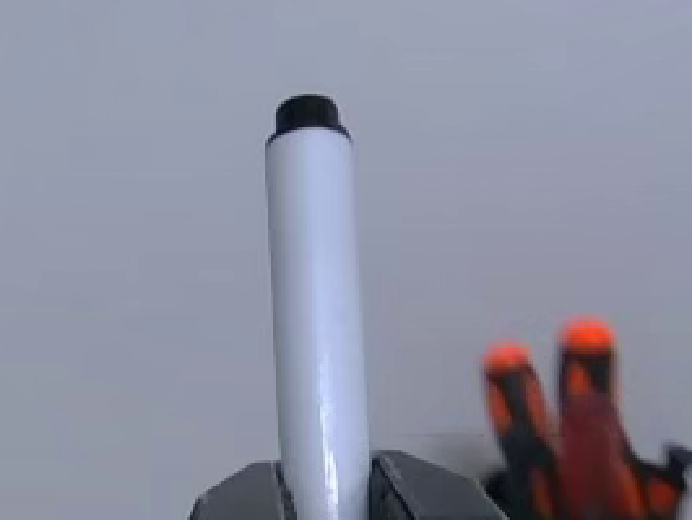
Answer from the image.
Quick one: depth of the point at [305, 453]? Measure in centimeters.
9.5 cm

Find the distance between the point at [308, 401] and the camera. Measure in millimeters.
98 mm

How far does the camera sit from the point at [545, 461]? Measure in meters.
0.422 m

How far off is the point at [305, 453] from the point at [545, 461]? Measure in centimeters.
34.4 cm

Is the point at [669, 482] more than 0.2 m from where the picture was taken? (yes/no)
yes

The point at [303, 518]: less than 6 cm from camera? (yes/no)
no

